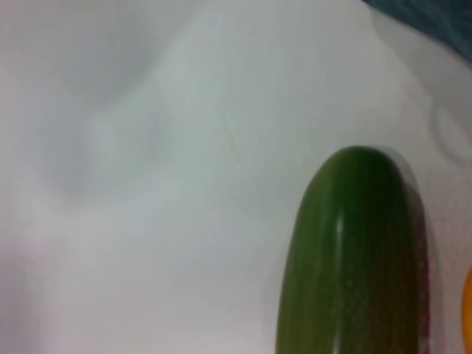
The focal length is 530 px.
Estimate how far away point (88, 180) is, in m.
0.279
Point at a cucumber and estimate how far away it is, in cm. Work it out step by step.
Location: (349, 313)
Opposite edges: (288, 256), (415, 256)
Span in the image = 415 − 288 = 127 px
Real span ≈ 4.7 cm
Depth = focal length × real span / span in the image = 530 × 4.7 / 127 = 19.6 cm
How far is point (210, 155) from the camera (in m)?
0.258
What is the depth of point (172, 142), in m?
0.265
